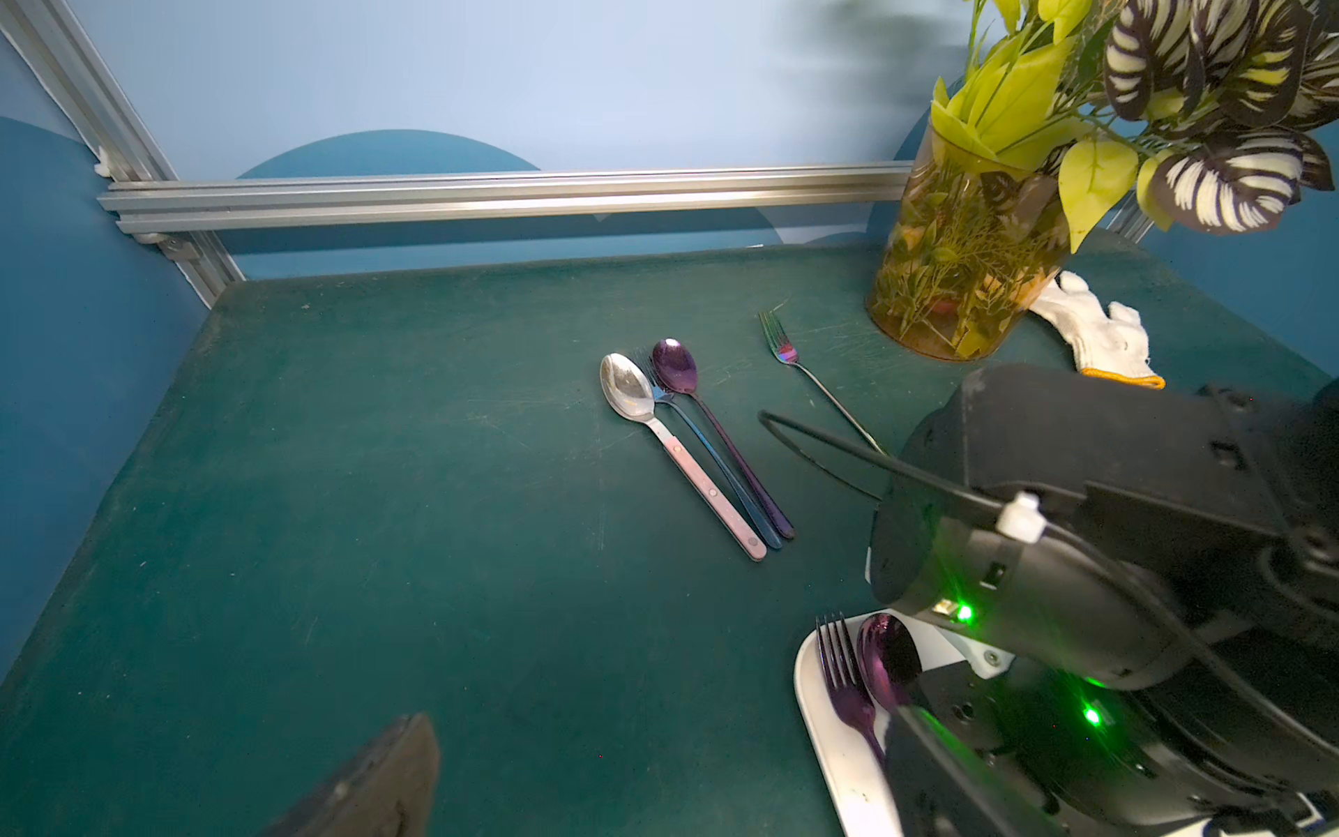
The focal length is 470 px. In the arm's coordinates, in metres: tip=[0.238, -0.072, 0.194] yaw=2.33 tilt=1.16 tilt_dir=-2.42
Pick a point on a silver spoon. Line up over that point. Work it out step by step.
Silver spoon: at (625, 385)
Going straight down, the gripper lands at: (639, 801)
Offset right in the picture: about -0.019 m
Offset up in the picture: about 0.265 m
Picture right, in the arm's axes = (cos(yaw), sin(yaw)) = (cos(2.33), sin(2.33)) = (-0.688, 0.725)
Picture up, in the arm's axes = (-sin(yaw), cos(yaw)) = (-0.725, -0.688)
Move = offset right * picture right + offset up * picture up = -0.019 * (-0.688, 0.725) + 0.265 * (-0.725, -0.688) = (-0.179, -0.196) m
New position = tip + move = (0.238, -0.072) + (-0.179, -0.196) = (0.059, -0.268) m
Distance to move = sqrt((-0.179)^2 + (-0.196)^2) = 0.265 m
Lined up to begin with (within 0.02 m)? 0.265 >= 0.02, so no
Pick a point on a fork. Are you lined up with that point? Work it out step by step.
Fork: at (778, 341)
Going straight down, the gripper lands at: (639, 801)
Offset right in the picture: about 0.128 m
Offset up in the picture: about 0.343 m
Picture right, in the arm's axes = (cos(yaw), sin(yaw)) = (cos(2.33), sin(2.33)) = (-0.688, 0.725)
Picture up, in the arm's axes = (-sin(yaw), cos(yaw)) = (-0.725, -0.688)
Move = offset right * picture right + offset up * picture up = 0.128 * (-0.688, 0.725) + 0.343 * (-0.725, -0.688) = (-0.337, -0.143) m
New position = tip + move = (0.238, -0.072) + (-0.337, -0.143) = (-0.099, -0.215) m
Distance to move = sqrt((-0.337)^2 + (-0.143)^2) = 0.366 m
Lined up (within 0.02 m)? 0.366 >= 0.02, so no
